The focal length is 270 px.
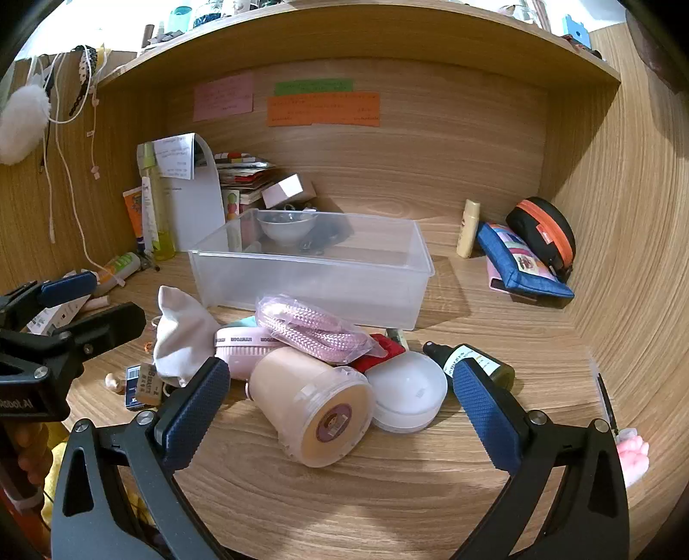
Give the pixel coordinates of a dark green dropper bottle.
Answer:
(482, 360)

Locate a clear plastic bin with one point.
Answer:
(310,280)

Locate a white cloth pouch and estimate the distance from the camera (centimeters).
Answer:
(177, 340), 16.5 centimeters

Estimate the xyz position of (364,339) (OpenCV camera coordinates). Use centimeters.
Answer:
(1.6, 3.6, 17.9)

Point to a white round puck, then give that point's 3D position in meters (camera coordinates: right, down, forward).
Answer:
(409, 390), at (0.050, 0.075, 0.177)

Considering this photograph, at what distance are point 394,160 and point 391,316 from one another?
29.7 centimetres

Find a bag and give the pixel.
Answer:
[310,330]

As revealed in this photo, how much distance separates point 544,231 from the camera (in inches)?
11.32

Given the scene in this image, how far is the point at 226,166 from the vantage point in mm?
398

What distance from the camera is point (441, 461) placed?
0.150m

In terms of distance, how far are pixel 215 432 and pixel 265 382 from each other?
0.070m

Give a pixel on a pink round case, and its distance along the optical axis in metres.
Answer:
(241, 349), 0.174 metres

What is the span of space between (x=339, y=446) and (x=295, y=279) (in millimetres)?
167

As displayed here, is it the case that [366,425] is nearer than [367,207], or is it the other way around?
[366,425]

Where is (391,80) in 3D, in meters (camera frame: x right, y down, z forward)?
(0.087, -0.350, 0.347)

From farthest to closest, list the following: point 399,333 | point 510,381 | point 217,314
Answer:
1. point 217,314
2. point 399,333
3. point 510,381

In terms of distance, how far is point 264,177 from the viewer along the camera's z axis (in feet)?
1.381

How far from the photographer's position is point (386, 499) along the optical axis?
0.128 metres

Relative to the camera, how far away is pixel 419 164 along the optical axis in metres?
0.419

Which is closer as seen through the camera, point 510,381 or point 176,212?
point 510,381

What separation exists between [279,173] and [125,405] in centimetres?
45.2

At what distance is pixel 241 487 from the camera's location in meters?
0.129

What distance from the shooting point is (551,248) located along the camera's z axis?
27.9cm
